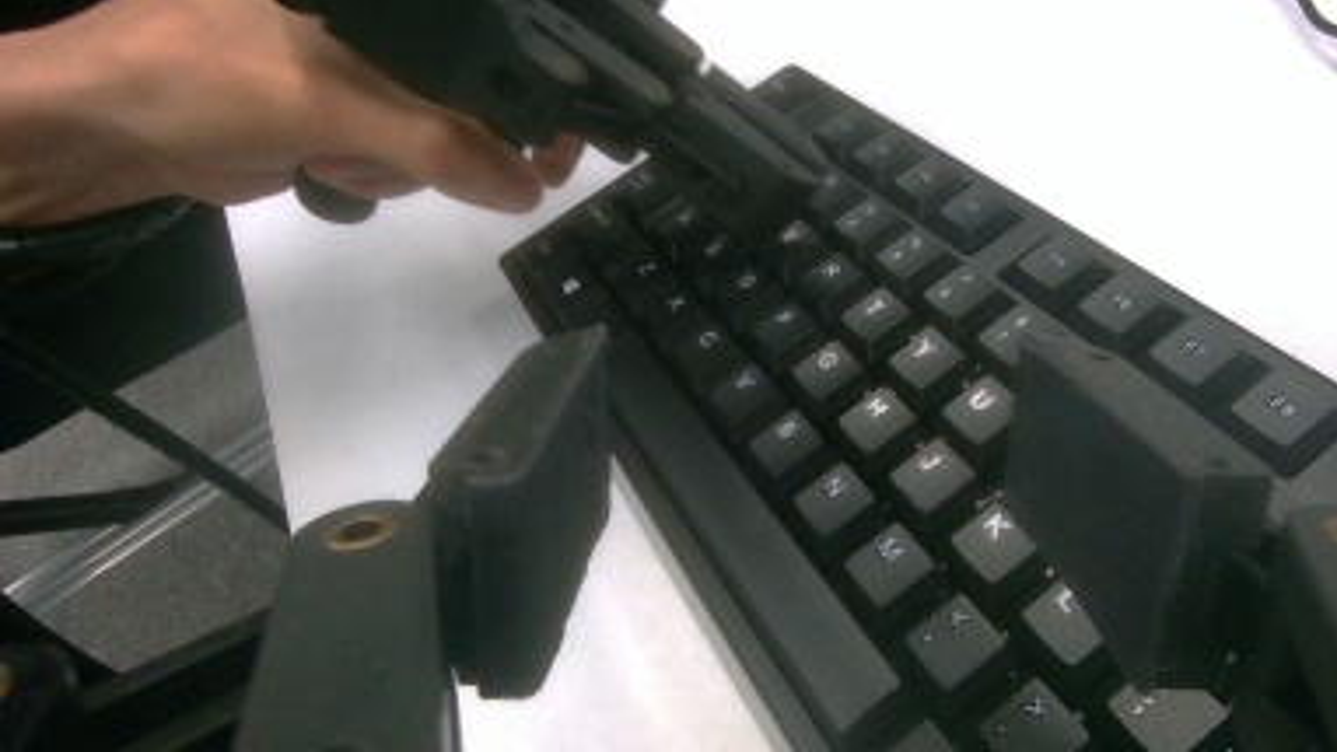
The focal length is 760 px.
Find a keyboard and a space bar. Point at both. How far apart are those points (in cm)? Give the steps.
Keyboard: pixel (817, 348), depth ≈ 19.5 cm
Space bar: pixel (827, 655), depth ≈ 14.6 cm
Difference in the image plane ≈ 5.8 cm
Depth difference = 19.5 - 14.6 = 4.9 cm
Straight-line distance = sqrt(difference in the image plane^2 + depth difference^2) = sqrt(5.8^2 + 4.9^2) = 7.6 cm
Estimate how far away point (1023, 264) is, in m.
0.186
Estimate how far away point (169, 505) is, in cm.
113.8
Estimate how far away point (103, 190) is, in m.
0.213
